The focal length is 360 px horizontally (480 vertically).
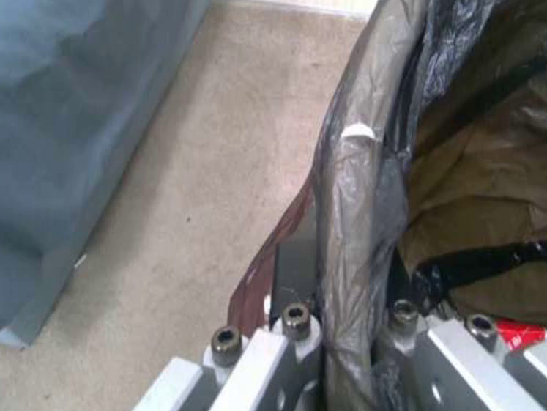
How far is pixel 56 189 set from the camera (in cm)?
41.6

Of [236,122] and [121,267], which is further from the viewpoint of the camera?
[236,122]

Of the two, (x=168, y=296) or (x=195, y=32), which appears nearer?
(x=168, y=296)

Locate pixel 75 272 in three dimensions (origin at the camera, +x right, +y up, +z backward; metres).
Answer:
(-0.317, -0.082, -0.598)

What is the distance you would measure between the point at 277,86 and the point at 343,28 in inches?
9.28

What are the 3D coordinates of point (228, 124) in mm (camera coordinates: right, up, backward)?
(-86, 119, -720)

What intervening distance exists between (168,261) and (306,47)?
1.623 feet

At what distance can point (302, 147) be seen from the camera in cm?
68.0

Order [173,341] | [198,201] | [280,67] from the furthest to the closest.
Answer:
[280,67] → [198,201] → [173,341]

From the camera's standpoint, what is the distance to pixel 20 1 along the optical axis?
0.397 meters

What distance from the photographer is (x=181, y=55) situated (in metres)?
0.777

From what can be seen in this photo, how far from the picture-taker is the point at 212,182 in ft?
2.130

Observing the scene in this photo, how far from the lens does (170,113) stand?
2.455 feet

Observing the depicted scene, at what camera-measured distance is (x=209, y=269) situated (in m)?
0.568

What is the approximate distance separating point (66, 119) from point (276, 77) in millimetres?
459

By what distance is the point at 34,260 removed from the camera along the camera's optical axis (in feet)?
1.349

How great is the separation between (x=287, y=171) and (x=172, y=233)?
212 mm
